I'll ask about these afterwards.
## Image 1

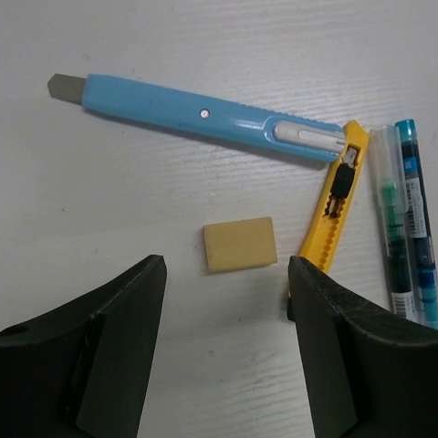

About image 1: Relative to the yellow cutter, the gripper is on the left.
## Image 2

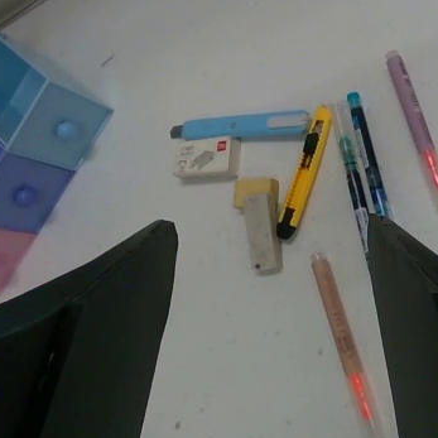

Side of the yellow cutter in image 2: right.
